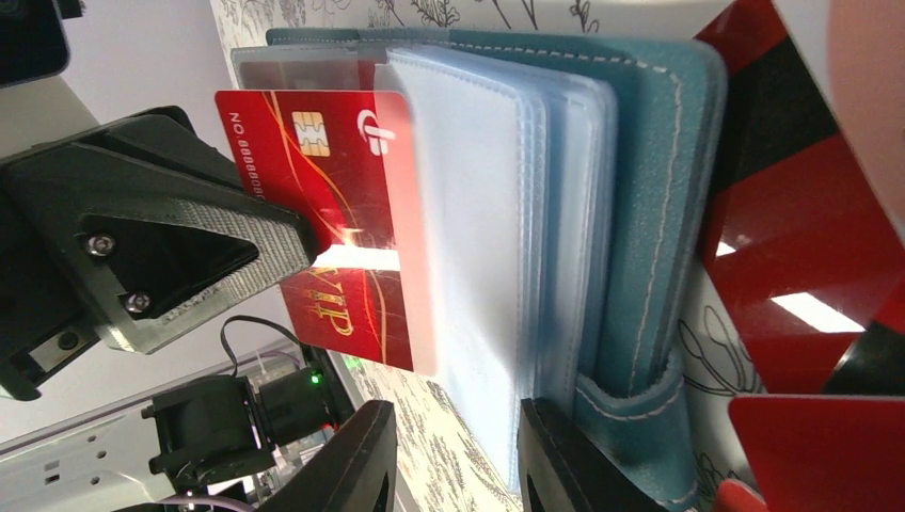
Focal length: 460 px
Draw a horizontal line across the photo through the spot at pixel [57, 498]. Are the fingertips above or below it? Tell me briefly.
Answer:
In the photo, the fingertips are above the spot at pixel [57, 498].
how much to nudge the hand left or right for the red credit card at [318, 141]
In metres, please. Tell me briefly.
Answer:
0.04 m to the left, more or less.
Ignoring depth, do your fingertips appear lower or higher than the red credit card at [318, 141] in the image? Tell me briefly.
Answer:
The fingertips are lower in the image.
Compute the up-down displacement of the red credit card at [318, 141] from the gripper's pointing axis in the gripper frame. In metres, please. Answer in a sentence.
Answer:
You need 0.05 m up.
